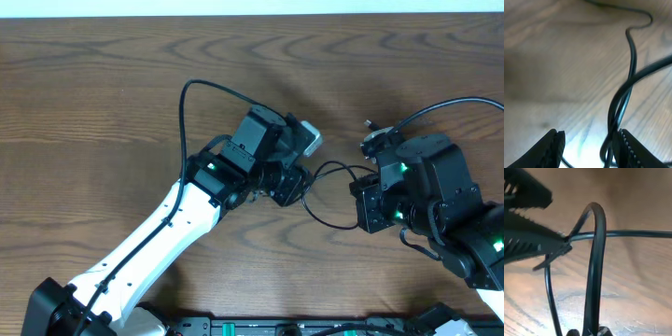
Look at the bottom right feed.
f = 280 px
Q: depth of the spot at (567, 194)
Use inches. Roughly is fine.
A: 15 in
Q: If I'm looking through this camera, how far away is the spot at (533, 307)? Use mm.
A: 369 mm
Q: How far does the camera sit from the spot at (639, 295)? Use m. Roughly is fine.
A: 0.34 m
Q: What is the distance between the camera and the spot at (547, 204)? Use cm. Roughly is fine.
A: 21 cm
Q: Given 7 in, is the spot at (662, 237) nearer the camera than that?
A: nope
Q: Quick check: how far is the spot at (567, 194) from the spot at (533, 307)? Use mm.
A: 160 mm
